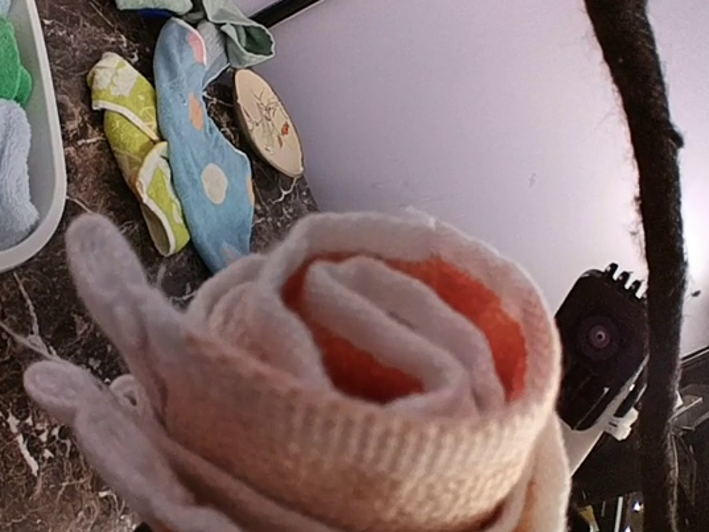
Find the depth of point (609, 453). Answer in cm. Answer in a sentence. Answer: Seen from the camera, point (609, 453) lies at a depth of 19.0 centimetres.
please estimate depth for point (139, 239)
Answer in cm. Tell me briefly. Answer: The picture puts point (139, 239) at a depth of 36.6 centimetres.
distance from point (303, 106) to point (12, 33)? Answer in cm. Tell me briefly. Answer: Point (303, 106) and point (12, 33) are 70.7 centimetres apart.
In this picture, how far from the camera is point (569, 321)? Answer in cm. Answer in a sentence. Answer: From where the picture was taken, point (569, 321) is about 14.3 centimetres away.
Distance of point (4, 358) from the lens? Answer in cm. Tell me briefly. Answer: Point (4, 358) has a depth from the camera of 21.0 centimetres.
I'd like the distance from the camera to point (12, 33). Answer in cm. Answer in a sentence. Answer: From where the picture was taken, point (12, 33) is about 18.4 centimetres away.
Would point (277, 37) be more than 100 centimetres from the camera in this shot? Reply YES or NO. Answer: NO
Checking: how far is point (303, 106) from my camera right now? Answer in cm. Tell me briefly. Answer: Point (303, 106) sits 86.1 centimetres from the camera.
